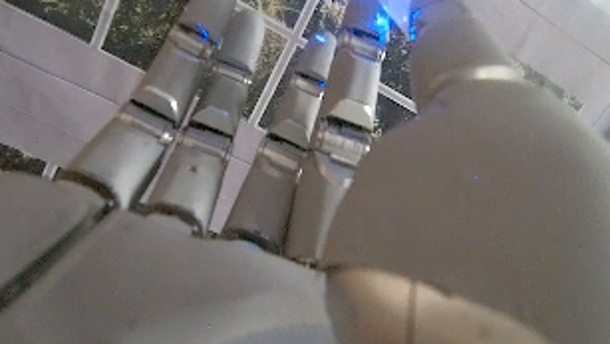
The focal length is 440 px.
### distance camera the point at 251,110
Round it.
Approximately 55 cm.

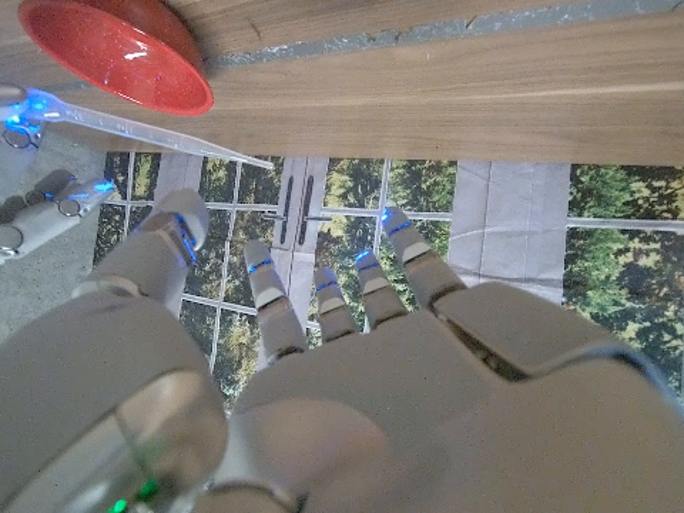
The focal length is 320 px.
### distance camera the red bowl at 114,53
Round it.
Approximately 34 cm.

